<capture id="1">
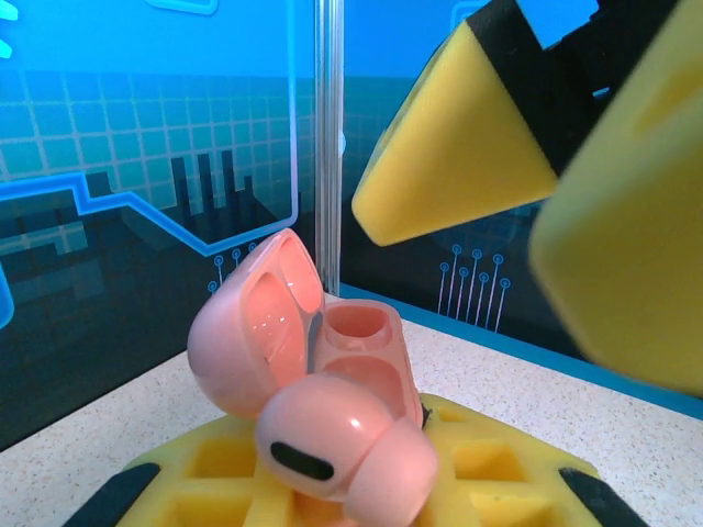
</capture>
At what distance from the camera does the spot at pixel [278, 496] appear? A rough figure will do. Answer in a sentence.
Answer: The camera is 6cm from the spot at pixel [278, 496].
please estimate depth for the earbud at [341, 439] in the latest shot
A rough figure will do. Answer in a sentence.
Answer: The earbud at [341, 439] in the latest shot sits about 5cm away.
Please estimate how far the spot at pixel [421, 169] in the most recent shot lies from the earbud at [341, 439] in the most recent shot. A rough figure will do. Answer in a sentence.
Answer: It's about 8cm.
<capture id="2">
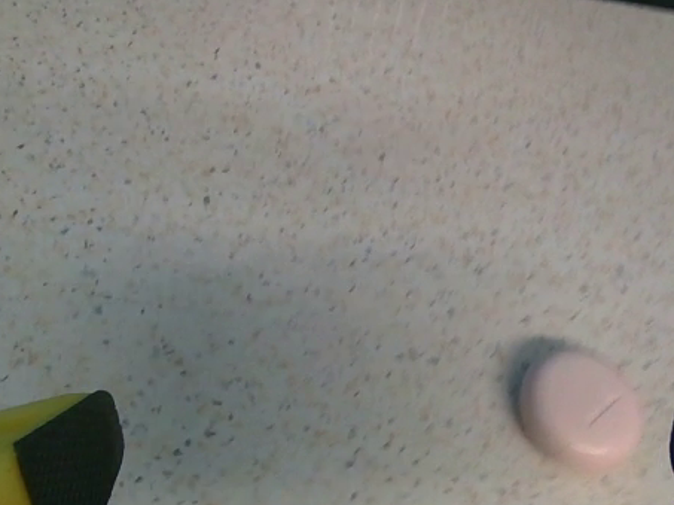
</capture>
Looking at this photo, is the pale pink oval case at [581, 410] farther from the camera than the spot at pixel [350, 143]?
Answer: no
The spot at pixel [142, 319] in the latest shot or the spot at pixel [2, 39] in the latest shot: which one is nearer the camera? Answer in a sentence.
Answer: The nearer one is the spot at pixel [142, 319] in the latest shot.
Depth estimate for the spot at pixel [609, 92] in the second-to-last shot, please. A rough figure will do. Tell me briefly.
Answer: Approximately 12cm.
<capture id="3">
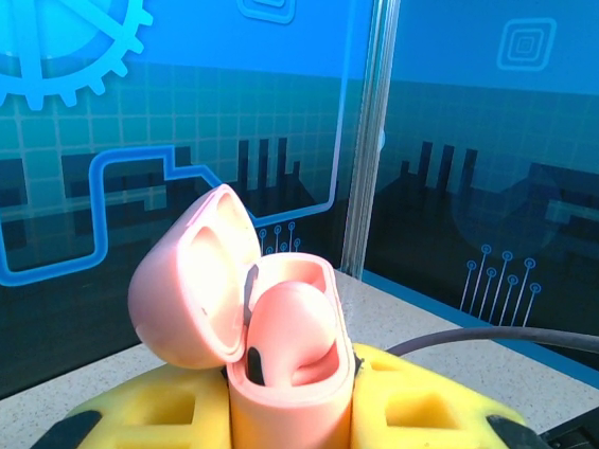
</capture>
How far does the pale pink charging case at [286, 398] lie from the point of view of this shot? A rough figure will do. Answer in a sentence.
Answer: It's roughly 7cm from the lens.
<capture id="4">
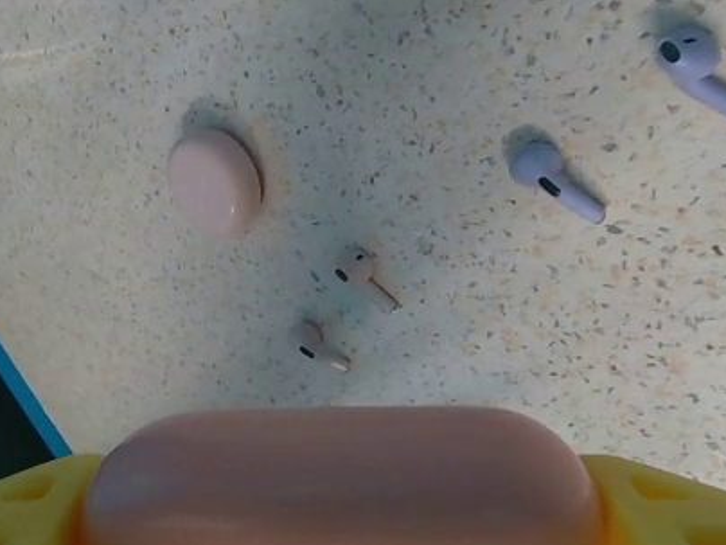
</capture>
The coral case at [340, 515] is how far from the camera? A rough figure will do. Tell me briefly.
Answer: About 7cm.
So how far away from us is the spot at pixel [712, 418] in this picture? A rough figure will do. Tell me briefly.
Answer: Looks like 23cm.
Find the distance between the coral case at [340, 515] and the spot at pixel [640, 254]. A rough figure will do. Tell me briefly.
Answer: Somewhere around 17cm.
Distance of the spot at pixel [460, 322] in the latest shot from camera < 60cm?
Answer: yes
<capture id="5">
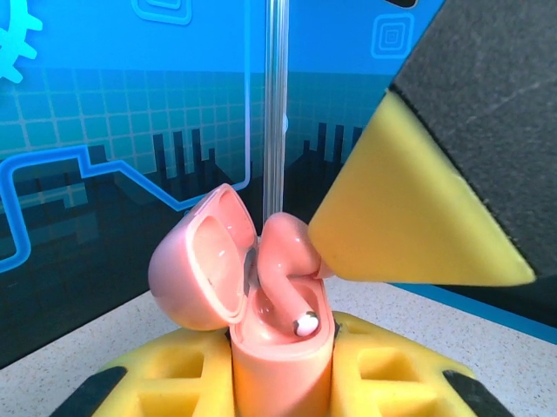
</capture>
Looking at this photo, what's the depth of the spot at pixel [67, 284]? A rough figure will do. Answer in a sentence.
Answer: Its depth is about 53cm.
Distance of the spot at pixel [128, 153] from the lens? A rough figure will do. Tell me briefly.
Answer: 56cm or so.
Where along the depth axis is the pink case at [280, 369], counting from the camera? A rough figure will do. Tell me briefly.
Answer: Approximately 6cm.
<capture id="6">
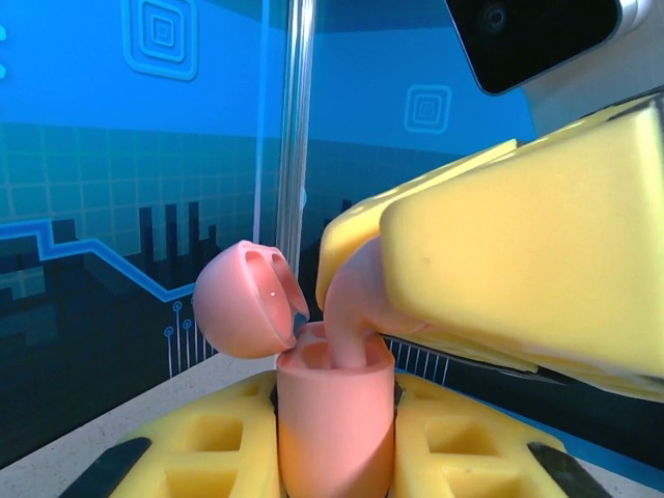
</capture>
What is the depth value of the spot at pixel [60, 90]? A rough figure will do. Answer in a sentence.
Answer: The depth is 46cm.
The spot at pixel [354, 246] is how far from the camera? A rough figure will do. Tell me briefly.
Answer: Maybe 7cm.
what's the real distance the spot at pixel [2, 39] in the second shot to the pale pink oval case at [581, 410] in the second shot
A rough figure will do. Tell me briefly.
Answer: Estimated: 35cm.
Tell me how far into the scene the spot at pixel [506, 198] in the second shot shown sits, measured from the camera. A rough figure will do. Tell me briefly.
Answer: Looks like 31cm.
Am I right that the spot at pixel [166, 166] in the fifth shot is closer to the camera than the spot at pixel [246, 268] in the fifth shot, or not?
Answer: no
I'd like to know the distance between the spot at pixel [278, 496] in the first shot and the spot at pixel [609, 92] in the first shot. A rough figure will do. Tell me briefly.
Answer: Around 13cm.
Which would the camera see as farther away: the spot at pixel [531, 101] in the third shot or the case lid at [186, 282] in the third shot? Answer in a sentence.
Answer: The spot at pixel [531, 101] in the third shot sits farther back.
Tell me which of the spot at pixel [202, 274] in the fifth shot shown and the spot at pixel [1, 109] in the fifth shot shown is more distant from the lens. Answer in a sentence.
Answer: That's the spot at pixel [1, 109] in the fifth shot shown.
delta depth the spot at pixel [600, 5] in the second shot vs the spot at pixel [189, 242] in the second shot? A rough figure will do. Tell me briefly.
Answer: Estimated 17cm.
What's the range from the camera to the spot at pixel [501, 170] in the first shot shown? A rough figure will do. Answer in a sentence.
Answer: It's roughly 12cm from the lens.
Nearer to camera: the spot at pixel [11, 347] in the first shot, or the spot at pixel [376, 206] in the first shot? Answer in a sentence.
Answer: It's the spot at pixel [376, 206] in the first shot.
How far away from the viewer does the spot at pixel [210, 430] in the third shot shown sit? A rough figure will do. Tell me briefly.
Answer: Estimated at 6cm.
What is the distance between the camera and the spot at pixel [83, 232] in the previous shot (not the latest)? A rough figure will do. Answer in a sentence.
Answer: That's 53cm.
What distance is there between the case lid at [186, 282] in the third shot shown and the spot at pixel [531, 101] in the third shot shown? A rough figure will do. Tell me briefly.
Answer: Best guess: 74cm.
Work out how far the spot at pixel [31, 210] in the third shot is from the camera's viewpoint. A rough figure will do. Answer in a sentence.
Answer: That's 46cm.
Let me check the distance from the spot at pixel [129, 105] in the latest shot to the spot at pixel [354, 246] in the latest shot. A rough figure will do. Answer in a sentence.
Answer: It's about 56cm.
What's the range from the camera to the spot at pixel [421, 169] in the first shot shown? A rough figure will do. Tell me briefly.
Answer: Estimated at 12cm.
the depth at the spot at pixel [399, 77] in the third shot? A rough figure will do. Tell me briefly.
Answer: Depth: 81cm.
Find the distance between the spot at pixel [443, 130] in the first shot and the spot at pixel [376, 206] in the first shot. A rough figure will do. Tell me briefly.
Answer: Roughly 3cm.
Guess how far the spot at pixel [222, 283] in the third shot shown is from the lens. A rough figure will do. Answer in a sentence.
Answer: Its depth is about 8cm.
